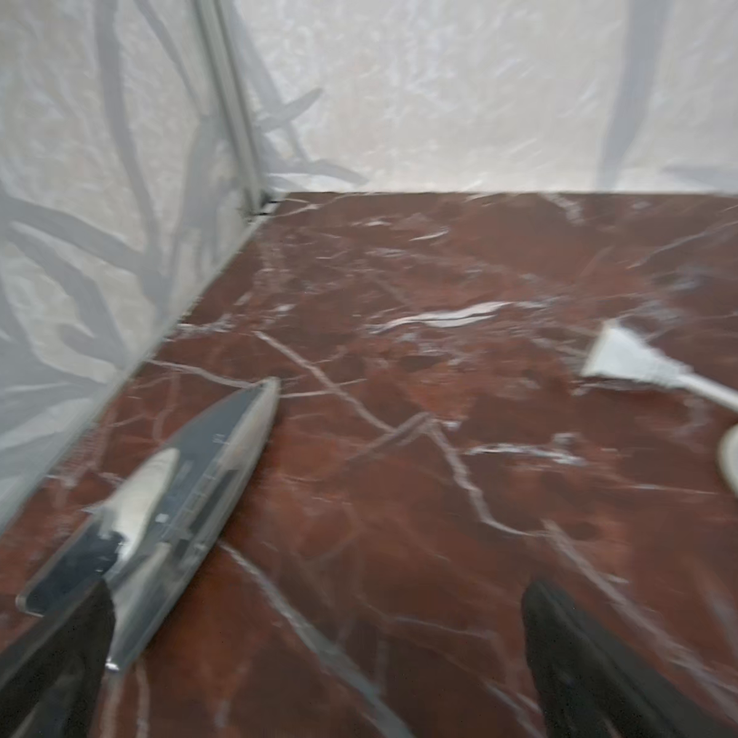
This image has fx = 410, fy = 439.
side shift to align with the metal blade at (202, 473)	62 mm left
the metal blade at (202, 473) depth along approach from the gripper tips	116 mm
